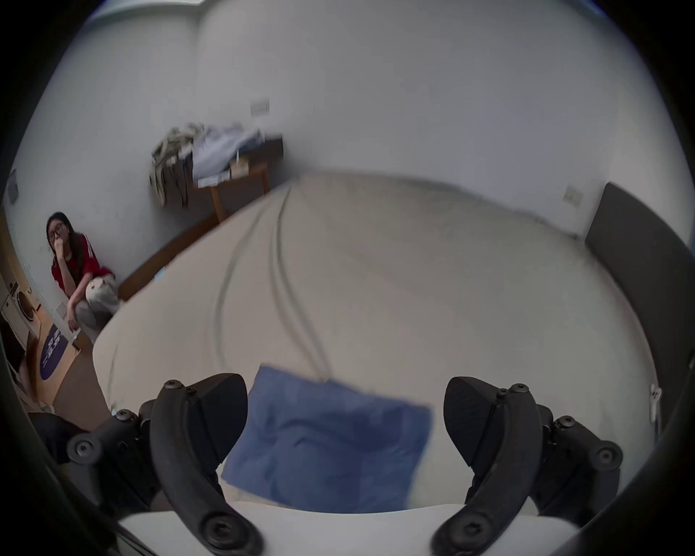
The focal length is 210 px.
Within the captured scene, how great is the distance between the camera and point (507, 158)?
79.2cm

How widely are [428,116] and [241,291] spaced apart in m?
1.20

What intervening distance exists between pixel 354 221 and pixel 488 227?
0.56m

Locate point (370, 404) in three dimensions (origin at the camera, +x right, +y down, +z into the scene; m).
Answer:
(0.032, 0.177, 0.258)

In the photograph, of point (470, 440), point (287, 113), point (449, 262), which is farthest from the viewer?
point (287, 113)

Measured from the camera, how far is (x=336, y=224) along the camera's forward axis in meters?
0.64

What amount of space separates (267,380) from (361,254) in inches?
14.45

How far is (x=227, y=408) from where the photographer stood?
0.07 metres

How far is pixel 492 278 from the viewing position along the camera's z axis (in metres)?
0.47

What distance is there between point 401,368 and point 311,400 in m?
0.15

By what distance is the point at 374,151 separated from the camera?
1.06 m

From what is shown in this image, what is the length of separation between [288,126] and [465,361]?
1.53 m

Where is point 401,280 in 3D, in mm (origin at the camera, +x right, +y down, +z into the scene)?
(122, 3, 453)

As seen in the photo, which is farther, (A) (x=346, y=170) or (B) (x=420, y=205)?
(A) (x=346, y=170)

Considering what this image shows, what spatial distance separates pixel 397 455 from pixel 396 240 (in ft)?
1.71

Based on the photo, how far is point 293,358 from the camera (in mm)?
311

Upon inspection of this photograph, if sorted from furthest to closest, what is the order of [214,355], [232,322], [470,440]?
[232,322]
[214,355]
[470,440]

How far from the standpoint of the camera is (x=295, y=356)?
314 millimetres

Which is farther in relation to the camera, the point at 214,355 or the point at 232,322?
the point at 232,322

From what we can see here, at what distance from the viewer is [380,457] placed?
0.656ft

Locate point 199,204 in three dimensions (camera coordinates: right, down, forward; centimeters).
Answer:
(-134.7, -67.8, 147.6)

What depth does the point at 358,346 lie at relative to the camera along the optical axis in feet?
1.09
